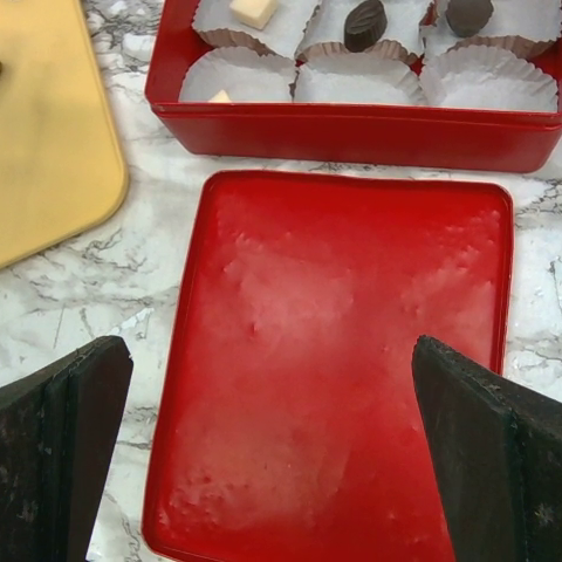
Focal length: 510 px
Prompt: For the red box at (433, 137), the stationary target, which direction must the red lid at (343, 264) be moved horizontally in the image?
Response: Right.

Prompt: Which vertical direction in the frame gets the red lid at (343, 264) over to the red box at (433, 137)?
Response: Up.

